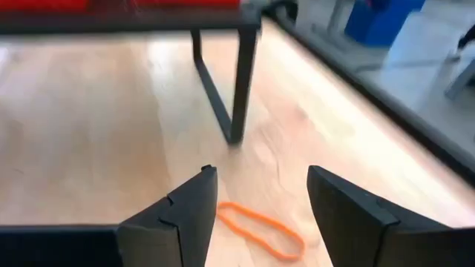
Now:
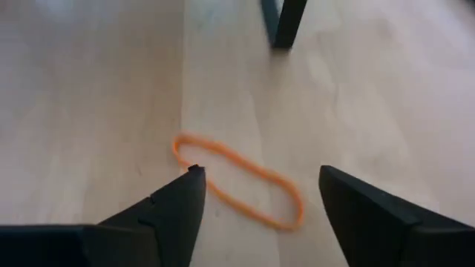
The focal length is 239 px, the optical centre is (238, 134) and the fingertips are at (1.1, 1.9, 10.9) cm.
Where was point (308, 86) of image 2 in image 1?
[258, 167]
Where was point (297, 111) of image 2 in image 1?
[256, 188]
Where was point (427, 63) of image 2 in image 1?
[332, 134]
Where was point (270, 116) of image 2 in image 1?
[238, 195]
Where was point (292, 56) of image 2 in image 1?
[243, 147]
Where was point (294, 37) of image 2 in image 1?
[243, 133]
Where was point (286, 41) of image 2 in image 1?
[237, 136]
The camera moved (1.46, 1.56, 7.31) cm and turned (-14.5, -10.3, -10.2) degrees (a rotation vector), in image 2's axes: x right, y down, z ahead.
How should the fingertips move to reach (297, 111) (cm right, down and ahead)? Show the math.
Same point in image 1: (256, 188)
Lens distortion: small
Corrected for the turn = (256, 188) rotated by (14.5, 10.3, 10.2) degrees = (295, 134)
Disparity in y = 134 - 111 = 23 px
Pixels from centre = 134 - 134 = 0 px
Depth = (focal length * move down - pixels from centre * move ahead) / disparity = (239 * 1.56 - 0 * 7.31) / 23 = (372.84 - 0) / 23 = 372.84 / 23 = 16.2 cm
Right of the camera = (x - centre x) * depth / focal length = (297 - 238) * 16.2 / 239 = 4.0 cm
Down from the camera = (y - centre y) * depth / focal length = (111 - 134) * 16.2 / 239 = -1.6 cm
Offset = (right, down, depth) - fingertips = (4.0, -1.6, 16.2) - (1.1, 1.9, 10.9) = (2.9, -3.5, 5.3) cm
Would the fingertips close on that exact spot? no
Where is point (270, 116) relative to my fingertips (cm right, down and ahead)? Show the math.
Same point in image 1: (238, 195)
Lens distortion: small
Corrected for the turn = (238, 195) rotated by (14.5, 10.3, 10.2) degrees = (275, 137)
Disparity in y = 137 - 116 = 21 px
Pixels from centre = 137 - 134 = 3 px
Depth = (focal length * move down - pixels from centre * move ahead) / disparity = (239 * 1.56 - 3 * 7.31) / 21 = (372.84 - 21.93) / 21 = 350.91 / 21 = 16.7 cm
Right of the camera = (x - centre x) * depth / focal length = (270 - 238) * 16.7 / 239 = 2.2 cm
Down from the camera = (y - centre y) * depth / focal length = (116 - 134) * 16.7 / 239 = -1.3 cm
Offset = (right, down, depth) - fingertips = (2.2, -1.3, 16.7) - (1.1, 1.9, 10.9) = (1.1, -3.2, 5.8) cm
Would the fingertips close on that exact spot? no
